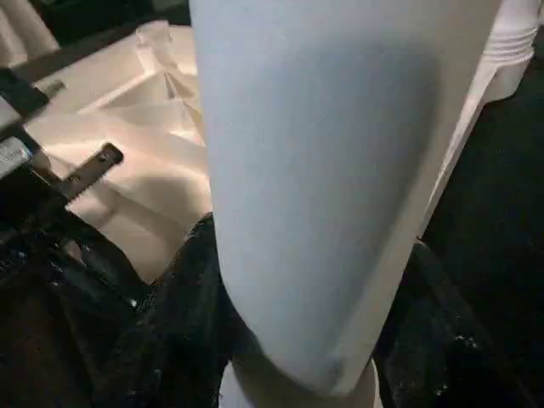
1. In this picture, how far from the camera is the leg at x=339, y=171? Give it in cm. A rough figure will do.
5 centimeters
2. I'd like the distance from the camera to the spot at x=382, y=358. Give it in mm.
83 millimeters
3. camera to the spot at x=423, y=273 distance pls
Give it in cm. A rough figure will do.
7 centimeters
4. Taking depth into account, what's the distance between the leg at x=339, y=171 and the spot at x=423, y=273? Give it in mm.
38 millimeters
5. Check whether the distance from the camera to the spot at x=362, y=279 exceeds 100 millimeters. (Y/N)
N
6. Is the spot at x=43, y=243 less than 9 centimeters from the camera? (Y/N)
N
